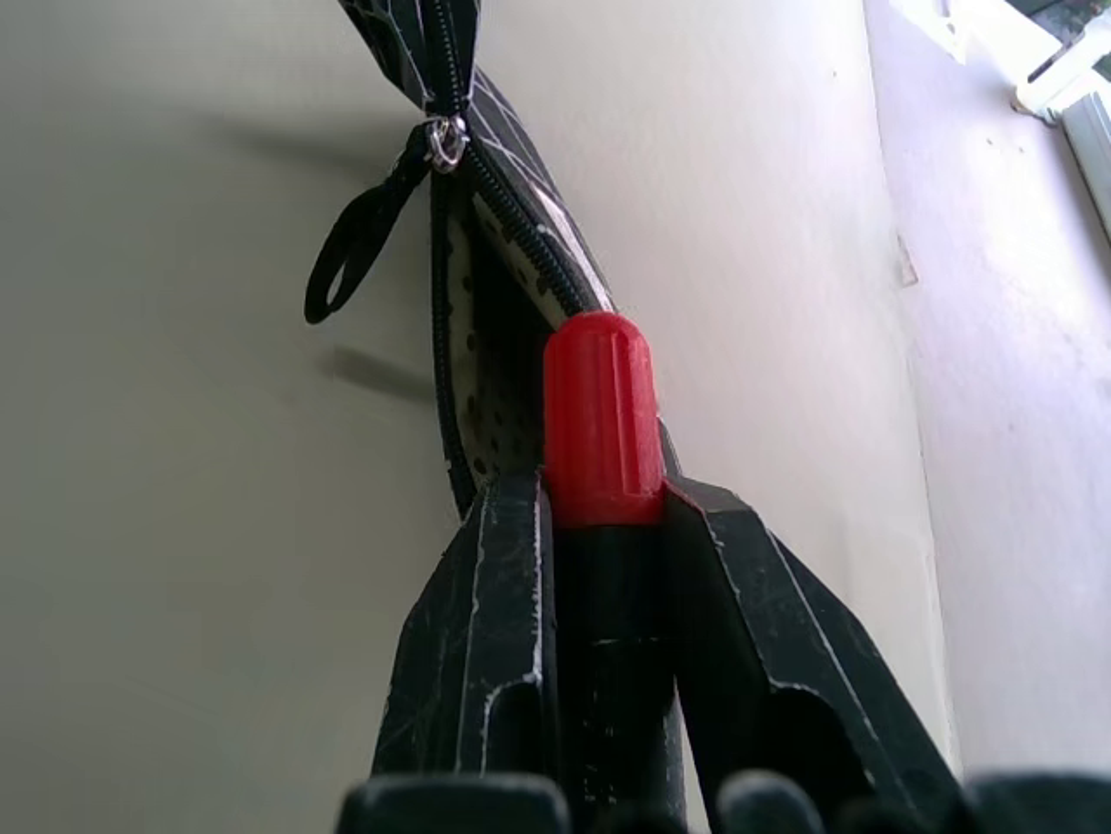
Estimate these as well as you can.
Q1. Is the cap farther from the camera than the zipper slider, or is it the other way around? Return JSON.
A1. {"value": "zipper slider"}

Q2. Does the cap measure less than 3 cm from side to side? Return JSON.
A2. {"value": true}

